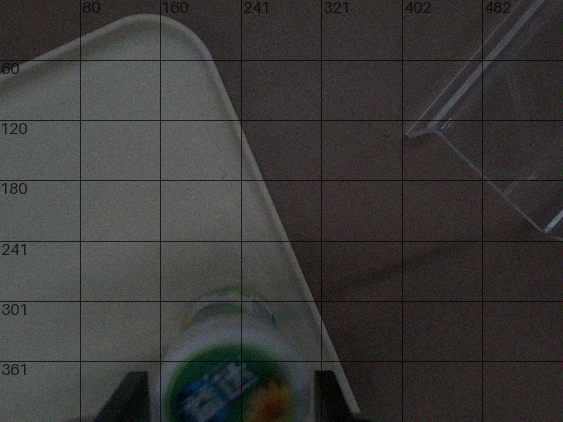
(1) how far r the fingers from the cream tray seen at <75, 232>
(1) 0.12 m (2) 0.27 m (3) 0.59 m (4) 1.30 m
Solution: (1) 0.12 m
